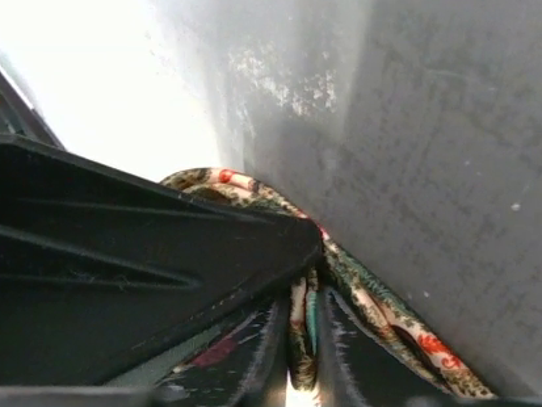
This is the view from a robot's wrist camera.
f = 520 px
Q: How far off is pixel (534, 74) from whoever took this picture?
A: 6.5 centimeters
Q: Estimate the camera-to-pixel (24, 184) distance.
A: 12.2 centimeters
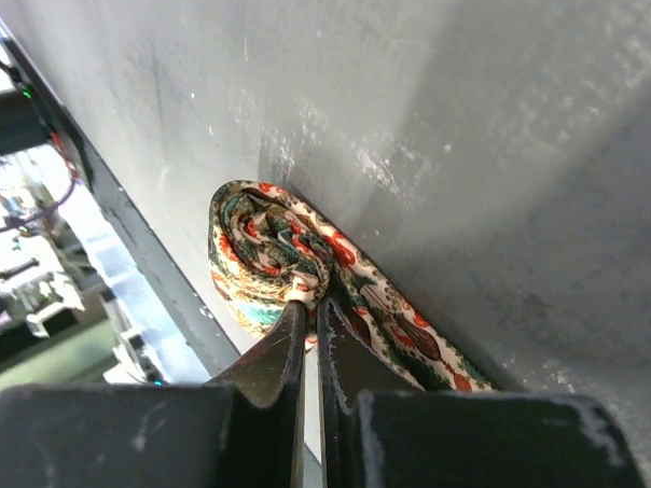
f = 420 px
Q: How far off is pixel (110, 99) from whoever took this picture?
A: 27.8 centimeters
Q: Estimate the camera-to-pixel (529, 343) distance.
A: 9.7 centimeters
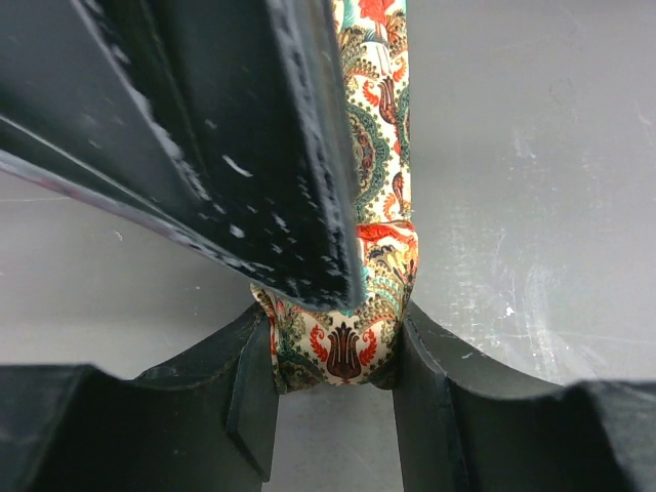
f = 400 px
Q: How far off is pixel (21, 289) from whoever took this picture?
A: 16.3 centimeters
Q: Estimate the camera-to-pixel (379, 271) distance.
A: 10.8 centimeters
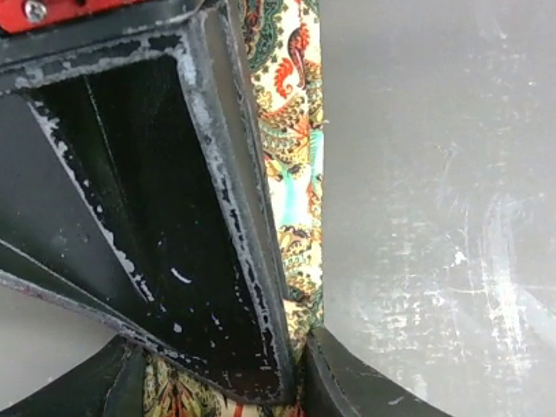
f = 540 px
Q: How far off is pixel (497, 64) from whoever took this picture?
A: 15.4 centimeters
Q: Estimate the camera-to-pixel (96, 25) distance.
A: 6.5 centimeters
